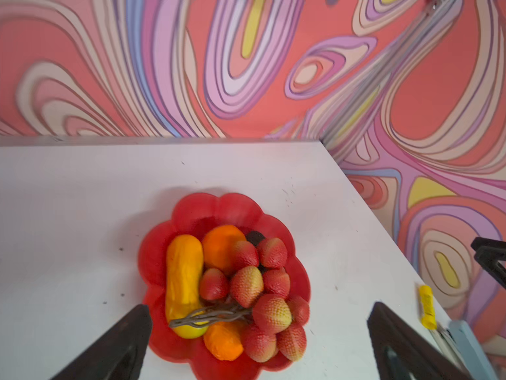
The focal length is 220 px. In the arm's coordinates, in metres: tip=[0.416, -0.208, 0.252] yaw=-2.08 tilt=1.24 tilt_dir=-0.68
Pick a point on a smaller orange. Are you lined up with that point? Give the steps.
Smaller orange: at (222, 336)
Going straight down, the gripper lands at: (160, 374)
Gap right in the picture ≈ 0.056 m
Gap up in the picture ≈ 0.033 m
Picture right, in the arm's axes = (cos(yaw), sin(yaw)) = (cos(-2.08), sin(-2.08)) = (-0.487, -0.873)
Picture up, in the arm's axes = (-sin(yaw), cos(yaw)) = (0.873, -0.487)
Move = gap right × picture right + gap up × picture up = 0.056 × (-0.487, -0.873) + 0.033 × (0.873, -0.487) = (0.002, -0.065) m
Goal = tip + move = (0.416, -0.208) + (0.002, -0.065) = (0.418, -0.273) m
Length of the move = √(0.002² + (-0.065)²) = 0.065 m
Lined up (within 0.02 m)? 0.065 ≥ 0.02, so no
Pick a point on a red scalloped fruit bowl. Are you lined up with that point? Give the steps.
Red scalloped fruit bowl: at (202, 210)
Going straight down, the gripper lands at: (160, 374)
Gap right in the picture ≈ 0.008 m
Gap up in the picture ≈ 0.198 m
Picture right, in the arm's axes = (cos(yaw), sin(yaw)) = (cos(-2.08), sin(-2.08)) = (-0.487, -0.873)
Picture up, in the arm's axes = (-sin(yaw), cos(yaw)) = (0.873, -0.487)
Move = gap right × picture right + gap up × picture up = 0.008 × (-0.487, -0.873) + 0.198 × (0.873, -0.487) = (0.169, -0.103) m
Goal = tip + move = (0.416, -0.208) + (0.169, -0.103) = (0.585, -0.311) m
Length of the move = √(0.169² + (-0.103)²) = 0.198 m
Lined up (within 0.02 m)? 0.198 ≥ 0.02, so no
